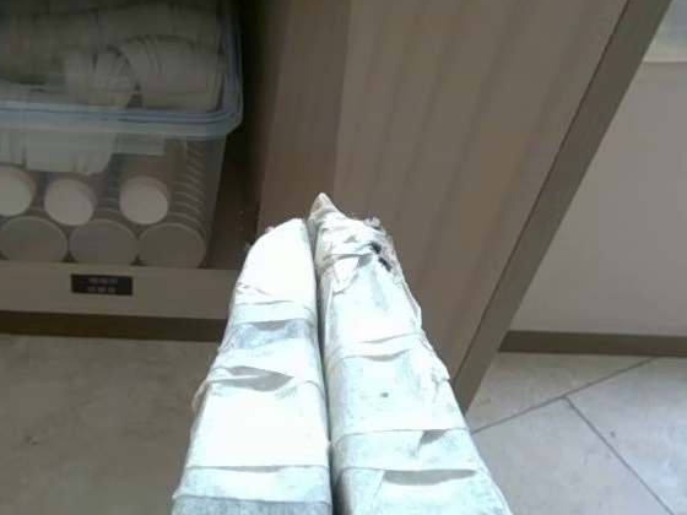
**Question:** Camera distance of the bin at (97, 131)?
**Answer:** 77.3 centimeters from the camera.

**Question:** Need the farther of point (335, 52) and the open door at (479, 82) from the camera.
**Answer:** Looks like point (335, 52).

**Question:** How far away does point (401, 189) sit from the point where this was shot?
**Answer:** Estimated at 45.3 centimeters.

**Question:** How far does point (136, 102) lie from the point of view of this shot?
**Answer:** The camera is 87.3 centimeters from point (136, 102).

**Question:** Say the depth of point (477, 217).
**Answer:** Depth: 36.5 centimeters.

**Question:** Can you measure point (68, 308) to the open door at (479, 82)?
**Answer:** About 67.0 centimeters apart.

**Question:** How far is the bin at (97, 131) from point (335, 52)?
**Answer:** Just about 31.7 centimeters.

**Question:** Tell me if point (628, 274) is beyond 200 centimeters from the camera.
**Answer:** No.

